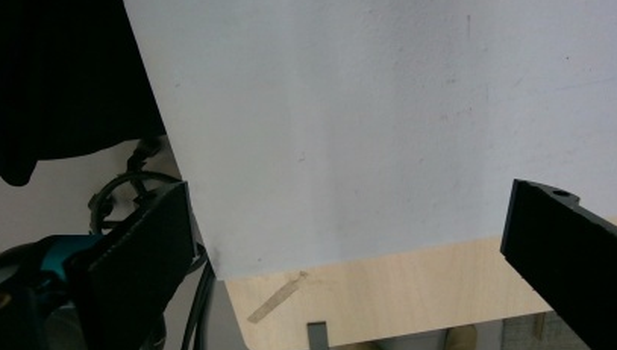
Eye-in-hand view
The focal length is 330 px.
In this image, the depth of the point at <226, 123> is roughly 25.5cm.
Depth-wise, of the point at <443, 26> and the point at <447, 199>, the nearer is the point at <443, 26>.
When the point at <467, 334> and the point at <261, 96> are compared by distance to the camera, the closer is the point at <261, 96>.
Of the point at <184, 168> and the point at <464, 12>, the one farther from the camera is the point at <184, 168>.
The point at <464, 12> and the point at <467, 334> sit about 122.6cm from each other.
